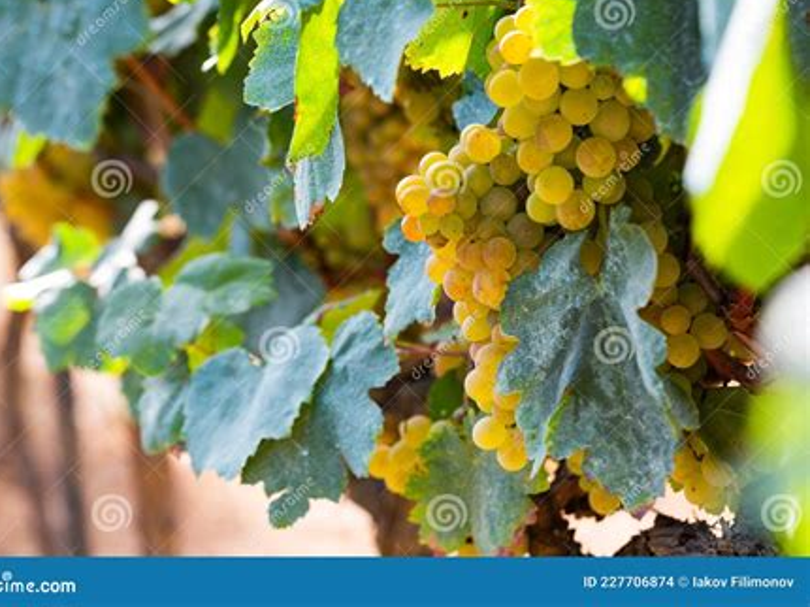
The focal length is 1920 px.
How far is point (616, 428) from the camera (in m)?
0.856
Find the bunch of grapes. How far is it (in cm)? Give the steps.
Position in the image: (520, 196)
Endpoints: (475, 442), (532, 8)
Span in the image = sqrt((532 - 475)**2 + (442 - 8)**2) = 438 px
True span ~ 20.1 cm
Depth = focal length * true span / span in the image = 1920 * 20.1 / 438 = 88.1 cm
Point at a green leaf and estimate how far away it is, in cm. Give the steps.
Position in the image: (754, 164)
Endpoints: (746, 285), (773, 6)
Span in the image = sqrt((773 - 746)**2 + (285 - 6)**2) = 280 px
True span ~ 7.6 cm
Depth = focal length * true span / span in the image = 1920 * 7.6 / 280 = 52.1 cm
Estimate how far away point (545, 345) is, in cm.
86.7
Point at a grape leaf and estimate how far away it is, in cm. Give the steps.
Position in the image: (596, 366)
Endpoints: (566, 238), (630, 506)
Span in the image = sqrt((630 - 566)**2 + (506 - 238)**2) = 276 px
True span ~ 12.3 cm
Depth = focal length * true span / span in the image = 1920 * 12.3 / 276 = 85.6 cm
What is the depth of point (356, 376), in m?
1.102
